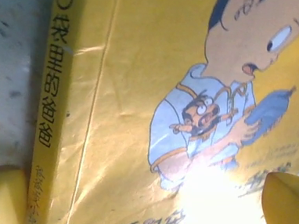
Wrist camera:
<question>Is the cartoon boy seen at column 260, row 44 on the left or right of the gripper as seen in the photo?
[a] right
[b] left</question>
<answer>a</answer>
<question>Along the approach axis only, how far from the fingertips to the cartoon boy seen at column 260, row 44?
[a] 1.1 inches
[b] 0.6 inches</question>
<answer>a</answer>
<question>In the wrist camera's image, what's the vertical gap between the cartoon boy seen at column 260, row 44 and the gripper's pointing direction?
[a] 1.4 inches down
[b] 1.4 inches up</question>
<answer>b</answer>
